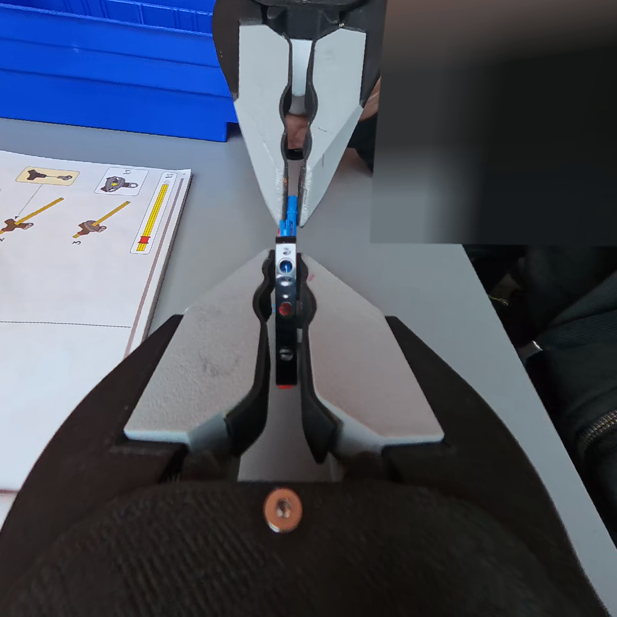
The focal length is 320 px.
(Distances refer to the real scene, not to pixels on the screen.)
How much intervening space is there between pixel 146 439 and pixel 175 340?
0.091 ft

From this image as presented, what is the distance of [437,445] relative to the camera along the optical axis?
6.7cm

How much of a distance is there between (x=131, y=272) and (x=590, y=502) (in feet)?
0.97

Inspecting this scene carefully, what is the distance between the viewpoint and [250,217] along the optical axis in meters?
0.28

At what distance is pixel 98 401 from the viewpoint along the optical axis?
6.9cm

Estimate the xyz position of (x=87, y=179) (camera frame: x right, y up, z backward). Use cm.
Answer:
(-19.6, 11.6, -26.4)

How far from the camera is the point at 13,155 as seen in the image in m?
0.26

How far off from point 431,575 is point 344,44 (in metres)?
0.20

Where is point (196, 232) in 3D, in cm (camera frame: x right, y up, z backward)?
(-9.3, 6.3, -25.4)

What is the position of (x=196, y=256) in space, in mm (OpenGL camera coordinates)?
(-86, 41, -238)

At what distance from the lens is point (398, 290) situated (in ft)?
0.83

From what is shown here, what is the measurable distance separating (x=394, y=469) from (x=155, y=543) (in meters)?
0.04

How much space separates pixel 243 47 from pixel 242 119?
0.04 meters

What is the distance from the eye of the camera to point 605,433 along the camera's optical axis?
8.19 inches

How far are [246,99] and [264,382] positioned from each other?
13.6 cm

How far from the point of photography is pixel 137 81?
28.3 cm

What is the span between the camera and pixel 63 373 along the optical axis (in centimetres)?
16.7

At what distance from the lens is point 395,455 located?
6.5 cm
